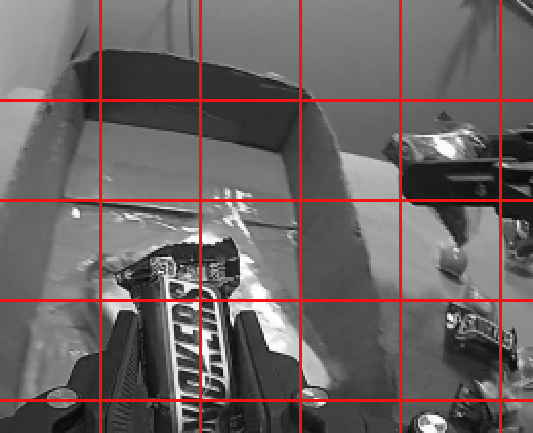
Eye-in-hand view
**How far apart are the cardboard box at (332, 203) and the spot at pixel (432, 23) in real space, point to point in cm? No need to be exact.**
About 62 centimeters, straight-line.

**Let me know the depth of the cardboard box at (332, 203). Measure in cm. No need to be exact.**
Somewhere near 24 centimeters.

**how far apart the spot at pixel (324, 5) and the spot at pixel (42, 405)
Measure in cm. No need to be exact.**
I'd say 70 centimeters.

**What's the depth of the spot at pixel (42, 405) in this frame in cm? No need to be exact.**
The depth is 6 centimeters.

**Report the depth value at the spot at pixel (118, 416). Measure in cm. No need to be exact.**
7 centimeters, roughly.

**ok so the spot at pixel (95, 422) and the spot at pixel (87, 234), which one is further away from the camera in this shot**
The spot at pixel (87, 234) sits farther back.

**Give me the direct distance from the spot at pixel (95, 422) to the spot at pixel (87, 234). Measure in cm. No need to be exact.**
It comes to 17 centimeters.

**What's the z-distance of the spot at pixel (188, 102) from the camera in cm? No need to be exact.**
About 28 centimeters from the camera.

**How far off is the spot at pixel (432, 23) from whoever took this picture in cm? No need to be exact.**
About 66 centimeters from the camera.

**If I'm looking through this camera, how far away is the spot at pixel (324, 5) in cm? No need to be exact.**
It's roughly 62 centimeters from the lens.

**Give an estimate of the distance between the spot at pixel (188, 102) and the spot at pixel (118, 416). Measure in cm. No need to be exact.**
Estimated: 24 centimeters.

